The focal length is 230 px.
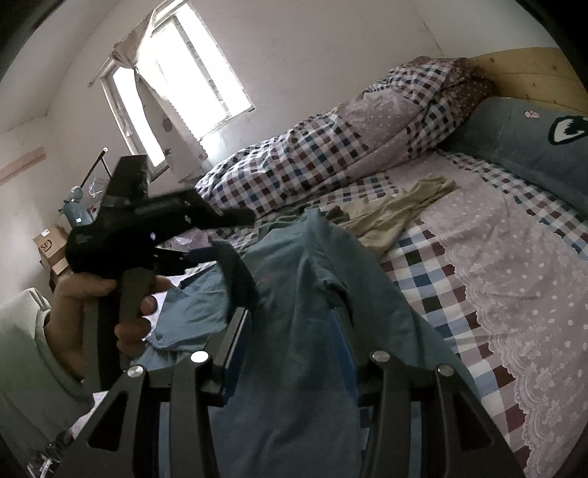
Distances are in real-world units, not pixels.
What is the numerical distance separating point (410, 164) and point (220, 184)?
0.696m

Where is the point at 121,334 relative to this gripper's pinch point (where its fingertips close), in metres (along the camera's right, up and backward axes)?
(-0.131, -0.024, -0.003)

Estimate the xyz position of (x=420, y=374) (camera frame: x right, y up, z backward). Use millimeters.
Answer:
(49, -44, -66)

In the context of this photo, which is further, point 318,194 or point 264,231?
point 318,194

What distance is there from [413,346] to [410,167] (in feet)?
2.169

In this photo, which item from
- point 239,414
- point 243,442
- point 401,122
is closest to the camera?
point 243,442

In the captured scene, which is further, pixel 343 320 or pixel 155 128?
pixel 155 128

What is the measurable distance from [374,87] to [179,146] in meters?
1.098

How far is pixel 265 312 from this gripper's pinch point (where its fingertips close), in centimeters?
18.6

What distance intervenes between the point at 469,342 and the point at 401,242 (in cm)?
22.4

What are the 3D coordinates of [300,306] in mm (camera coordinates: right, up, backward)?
(13, -62, -274)

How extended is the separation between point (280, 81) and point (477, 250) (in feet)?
3.926

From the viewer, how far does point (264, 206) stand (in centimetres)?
78.4

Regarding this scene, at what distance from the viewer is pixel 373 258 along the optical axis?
0.297m

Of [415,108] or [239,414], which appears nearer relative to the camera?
[239,414]

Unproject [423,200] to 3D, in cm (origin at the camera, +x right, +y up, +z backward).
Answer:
(29.0, 11.9, -42.1)

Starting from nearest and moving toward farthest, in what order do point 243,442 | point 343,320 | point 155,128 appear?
point 343,320
point 243,442
point 155,128

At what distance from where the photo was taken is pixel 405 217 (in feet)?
1.324

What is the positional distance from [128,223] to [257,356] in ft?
0.710

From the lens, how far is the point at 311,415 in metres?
0.180

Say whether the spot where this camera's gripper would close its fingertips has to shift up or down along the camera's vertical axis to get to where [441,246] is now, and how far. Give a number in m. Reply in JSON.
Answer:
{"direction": "up", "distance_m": 0.051}

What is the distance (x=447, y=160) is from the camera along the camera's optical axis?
59.1 centimetres

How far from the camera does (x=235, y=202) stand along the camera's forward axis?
0.792 meters

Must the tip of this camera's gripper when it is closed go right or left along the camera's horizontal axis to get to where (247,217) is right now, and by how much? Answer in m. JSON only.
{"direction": "left", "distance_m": 0.040}

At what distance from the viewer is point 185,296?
0.569 m

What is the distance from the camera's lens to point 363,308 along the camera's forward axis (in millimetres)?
252

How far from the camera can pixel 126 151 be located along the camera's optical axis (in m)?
1.251
